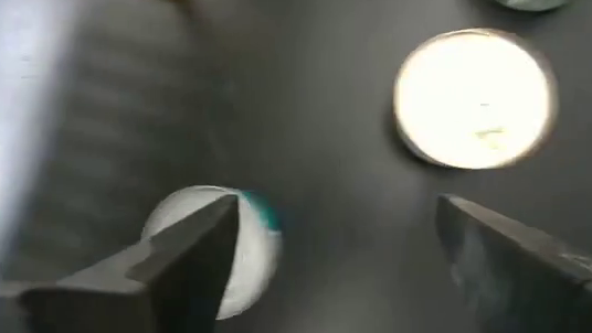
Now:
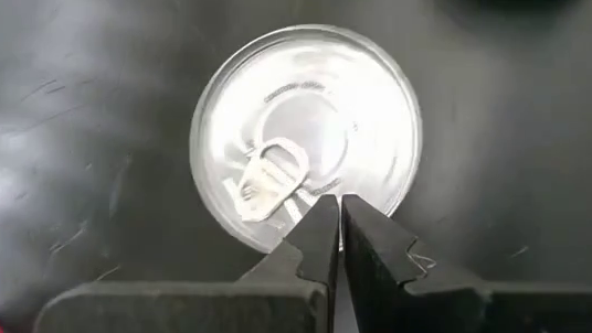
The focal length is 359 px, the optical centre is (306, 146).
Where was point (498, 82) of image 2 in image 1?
[432, 219]
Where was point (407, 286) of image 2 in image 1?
on the gripper
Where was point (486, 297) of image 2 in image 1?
on the gripper
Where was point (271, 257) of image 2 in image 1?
on the gripper
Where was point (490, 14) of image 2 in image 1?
[427, 176]
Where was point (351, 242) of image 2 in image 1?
on the gripper
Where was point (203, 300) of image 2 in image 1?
on the gripper
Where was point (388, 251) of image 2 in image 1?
on the gripper
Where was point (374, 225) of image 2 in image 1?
on the gripper
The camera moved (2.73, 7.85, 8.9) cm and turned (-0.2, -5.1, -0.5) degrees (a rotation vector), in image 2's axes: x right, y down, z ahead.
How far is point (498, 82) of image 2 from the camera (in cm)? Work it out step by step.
Same point in image 1: (432, 219)
Lens distortion: small
Without the rotation = (432, 219) rotated by (0.2, 5.1, 0.5) degrees = (468, 222)
Shift in y = 222 - 82 = 140 px
Pixels from centre = 222 - 146 = 76 px
Depth = (focal length * move down - pixels from centre * move ahead) / shift = (359 * 7.85 - 76 * 8.9) / 140 = (2818.15 - 676.4) / 140 = 2141.75 / 140 = 15.3 cm
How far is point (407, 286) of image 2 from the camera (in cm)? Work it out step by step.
Same point in image 1: it moves with the camera, so can't triangulate
Depth ≈ 5.6 cm
